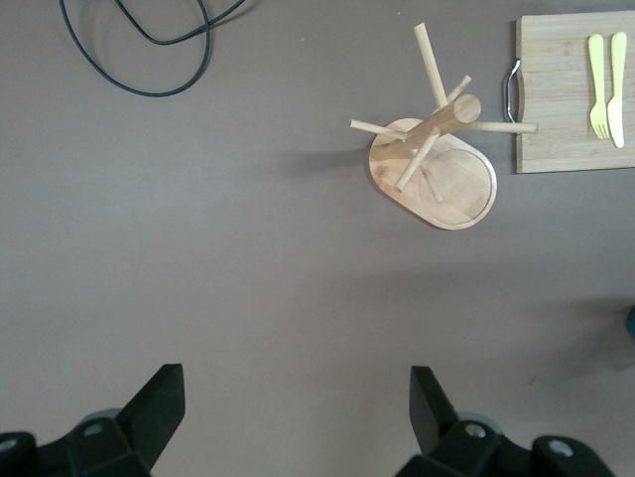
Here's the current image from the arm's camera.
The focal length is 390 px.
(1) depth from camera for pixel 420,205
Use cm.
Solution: That's 61.8 centimeters.
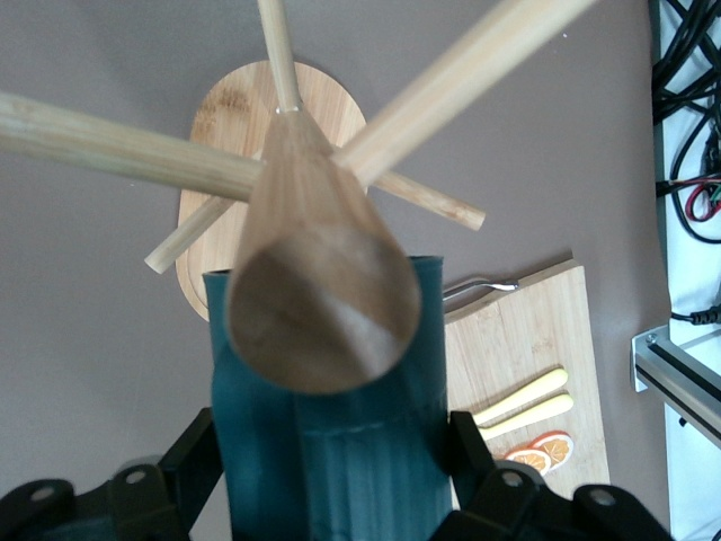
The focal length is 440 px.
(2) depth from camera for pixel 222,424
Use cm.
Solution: That's 10.9 centimeters.
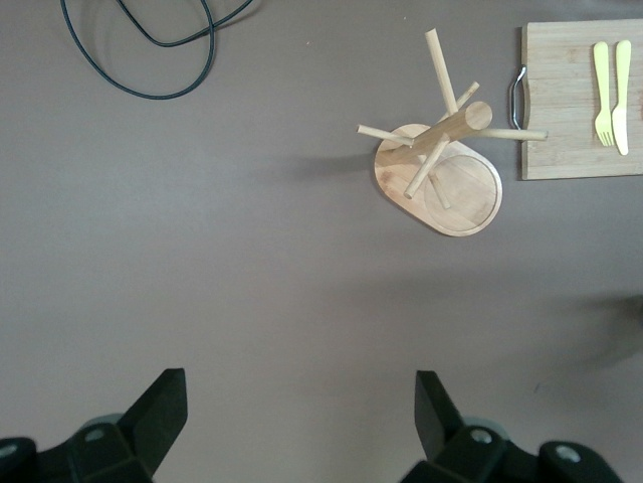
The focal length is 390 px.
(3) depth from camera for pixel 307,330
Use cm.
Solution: That's 63.9 centimeters.
